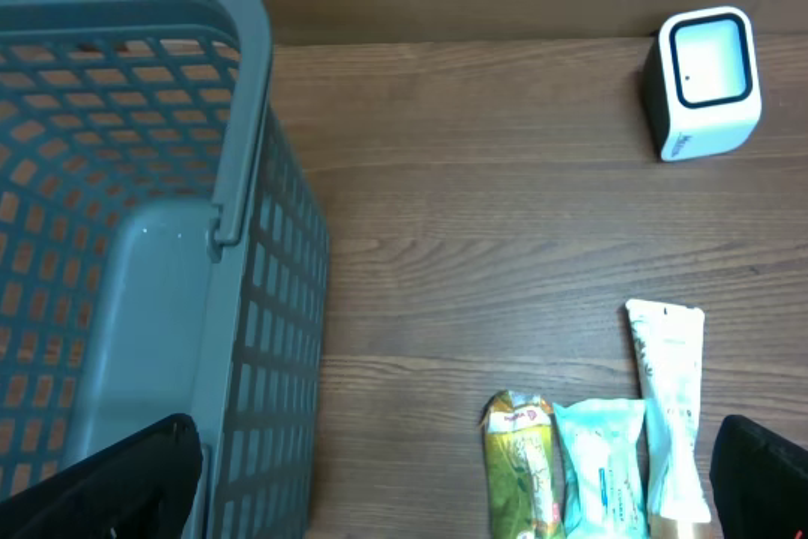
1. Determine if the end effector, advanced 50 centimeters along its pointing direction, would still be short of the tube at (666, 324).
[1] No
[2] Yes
[1]
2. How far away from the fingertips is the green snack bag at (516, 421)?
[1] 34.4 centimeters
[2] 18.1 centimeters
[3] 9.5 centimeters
[1]
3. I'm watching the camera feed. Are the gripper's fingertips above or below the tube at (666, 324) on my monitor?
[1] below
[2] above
[1]
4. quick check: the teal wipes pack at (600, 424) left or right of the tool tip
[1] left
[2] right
[2]
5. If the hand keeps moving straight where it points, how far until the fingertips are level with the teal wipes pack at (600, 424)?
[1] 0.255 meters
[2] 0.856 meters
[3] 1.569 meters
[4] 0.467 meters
[1]
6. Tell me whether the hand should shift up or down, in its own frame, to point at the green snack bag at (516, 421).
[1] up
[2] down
[2]
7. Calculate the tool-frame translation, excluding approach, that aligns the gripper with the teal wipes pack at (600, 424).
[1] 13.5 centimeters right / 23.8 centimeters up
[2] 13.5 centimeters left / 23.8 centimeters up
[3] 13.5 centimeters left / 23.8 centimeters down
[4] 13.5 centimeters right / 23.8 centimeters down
[4]
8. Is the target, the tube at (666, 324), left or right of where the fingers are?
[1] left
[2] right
[2]
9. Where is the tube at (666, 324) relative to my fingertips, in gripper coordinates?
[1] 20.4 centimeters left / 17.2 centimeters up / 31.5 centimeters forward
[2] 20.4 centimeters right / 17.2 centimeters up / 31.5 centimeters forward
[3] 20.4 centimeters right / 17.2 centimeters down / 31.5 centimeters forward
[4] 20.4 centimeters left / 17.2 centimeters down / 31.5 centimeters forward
[3]
